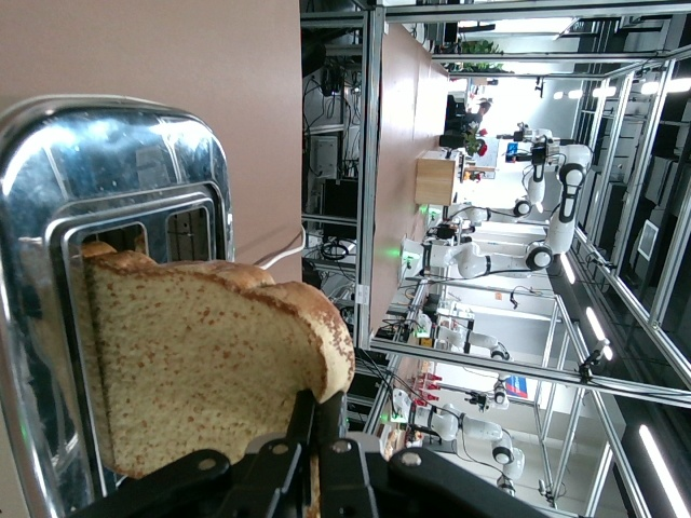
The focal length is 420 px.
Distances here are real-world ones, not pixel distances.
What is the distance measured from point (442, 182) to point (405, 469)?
7.333ft

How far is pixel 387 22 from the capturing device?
1282 millimetres

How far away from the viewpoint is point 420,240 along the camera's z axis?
8.833 feet

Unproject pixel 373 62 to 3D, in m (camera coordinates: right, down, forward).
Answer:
(0.075, -0.601, 1.256)

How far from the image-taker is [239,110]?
1.895 feet

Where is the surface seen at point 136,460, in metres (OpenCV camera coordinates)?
(-0.095, 0.090, 0.186)

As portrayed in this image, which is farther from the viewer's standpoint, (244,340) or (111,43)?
(111,43)

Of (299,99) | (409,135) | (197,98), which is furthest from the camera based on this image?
(409,135)

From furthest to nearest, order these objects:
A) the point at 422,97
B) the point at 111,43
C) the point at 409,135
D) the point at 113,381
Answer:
the point at 422,97 > the point at 409,135 > the point at 111,43 > the point at 113,381

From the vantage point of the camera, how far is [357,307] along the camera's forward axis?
1.615m

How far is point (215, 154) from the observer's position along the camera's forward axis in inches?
9.83

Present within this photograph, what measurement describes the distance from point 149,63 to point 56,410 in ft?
1.209

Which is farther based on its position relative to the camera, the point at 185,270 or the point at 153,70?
the point at 153,70

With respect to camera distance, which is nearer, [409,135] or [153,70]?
[153,70]

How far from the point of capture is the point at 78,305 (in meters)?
0.170

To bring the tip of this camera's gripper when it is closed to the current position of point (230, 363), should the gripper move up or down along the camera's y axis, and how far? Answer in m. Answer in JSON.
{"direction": "up", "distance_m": 0.021}

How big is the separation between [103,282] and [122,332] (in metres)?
0.023

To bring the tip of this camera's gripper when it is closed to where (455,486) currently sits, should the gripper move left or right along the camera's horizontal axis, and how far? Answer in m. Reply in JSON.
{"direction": "right", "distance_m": 0.036}

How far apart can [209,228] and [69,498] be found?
149mm

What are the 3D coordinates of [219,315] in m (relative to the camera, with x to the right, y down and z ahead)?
(-0.048, 0.021, 0.156)

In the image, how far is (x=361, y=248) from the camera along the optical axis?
1525mm

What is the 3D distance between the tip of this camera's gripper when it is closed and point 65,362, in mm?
106

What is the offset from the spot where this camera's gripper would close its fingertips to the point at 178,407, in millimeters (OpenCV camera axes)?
(-60, 1, 9)

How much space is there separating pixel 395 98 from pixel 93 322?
1.496m

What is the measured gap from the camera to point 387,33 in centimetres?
129.5

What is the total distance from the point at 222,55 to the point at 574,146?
165.0 cm

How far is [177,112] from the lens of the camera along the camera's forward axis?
8.64 inches
